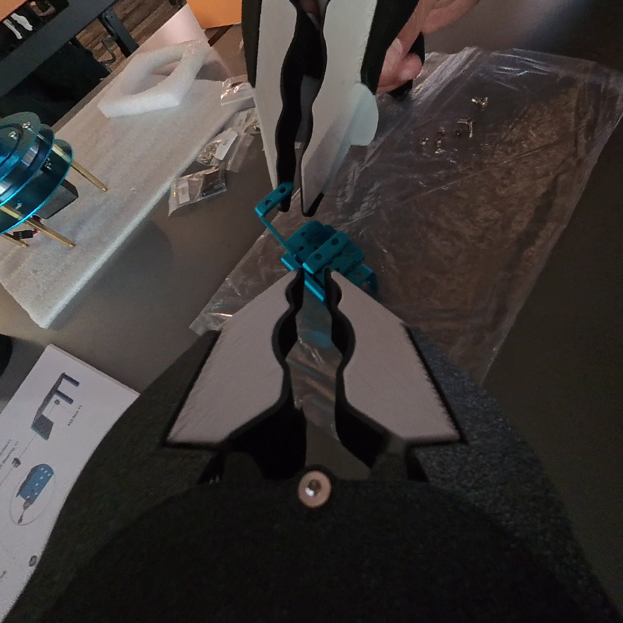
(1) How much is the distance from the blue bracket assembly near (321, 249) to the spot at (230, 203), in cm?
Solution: 13.3 cm.
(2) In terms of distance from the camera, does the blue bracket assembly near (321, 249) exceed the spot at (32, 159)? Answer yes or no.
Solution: No.
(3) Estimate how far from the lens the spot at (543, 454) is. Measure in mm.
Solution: 128 mm.
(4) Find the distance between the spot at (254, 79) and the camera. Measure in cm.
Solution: 15.2 cm.
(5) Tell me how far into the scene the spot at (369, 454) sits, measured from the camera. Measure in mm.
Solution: 74 mm.
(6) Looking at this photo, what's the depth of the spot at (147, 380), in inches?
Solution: 8.1 in.
